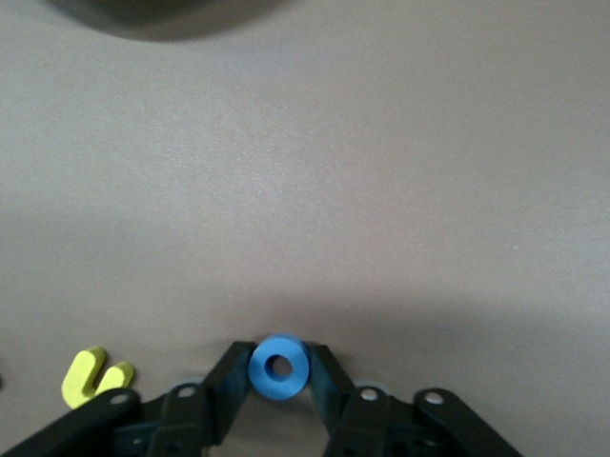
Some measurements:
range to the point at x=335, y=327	0.156 m
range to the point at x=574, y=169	0.154 m
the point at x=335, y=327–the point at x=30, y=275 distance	0.137 m
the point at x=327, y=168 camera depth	0.159 m
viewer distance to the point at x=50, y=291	0.162 m
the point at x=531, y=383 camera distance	0.151 m
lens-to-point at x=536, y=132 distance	0.156 m
